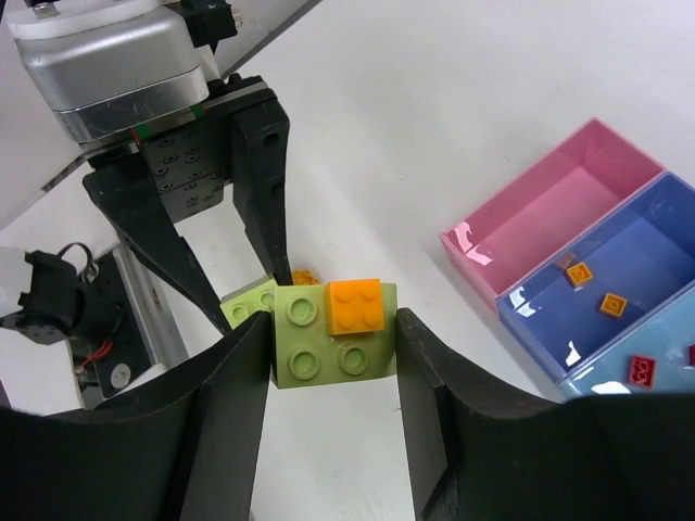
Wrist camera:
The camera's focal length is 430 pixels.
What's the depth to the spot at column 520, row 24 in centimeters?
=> 50.2 centimeters.
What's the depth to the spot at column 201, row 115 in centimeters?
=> 17.5 centimeters.
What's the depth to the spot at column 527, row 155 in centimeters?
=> 44.5 centimeters.
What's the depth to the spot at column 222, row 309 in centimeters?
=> 22.5 centimeters.
